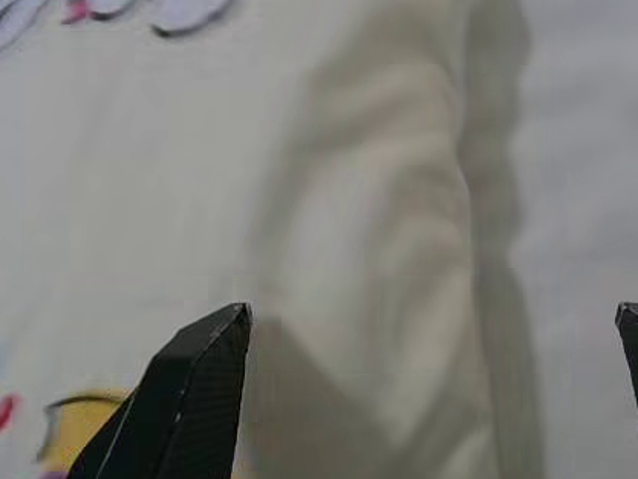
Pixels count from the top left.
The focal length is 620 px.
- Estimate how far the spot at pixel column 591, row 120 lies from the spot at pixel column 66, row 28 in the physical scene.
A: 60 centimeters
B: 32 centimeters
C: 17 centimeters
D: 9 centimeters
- C: 17 centimeters
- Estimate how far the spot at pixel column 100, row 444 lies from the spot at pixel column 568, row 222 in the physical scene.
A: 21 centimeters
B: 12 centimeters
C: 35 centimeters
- B: 12 centimeters
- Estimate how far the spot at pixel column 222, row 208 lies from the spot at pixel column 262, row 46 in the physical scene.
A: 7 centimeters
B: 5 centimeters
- B: 5 centimeters
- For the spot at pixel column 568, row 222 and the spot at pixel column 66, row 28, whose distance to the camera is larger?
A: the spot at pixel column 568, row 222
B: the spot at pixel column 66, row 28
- B: the spot at pixel column 66, row 28
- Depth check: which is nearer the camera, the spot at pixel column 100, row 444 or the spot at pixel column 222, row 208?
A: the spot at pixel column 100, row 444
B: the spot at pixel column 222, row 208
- A: the spot at pixel column 100, row 444
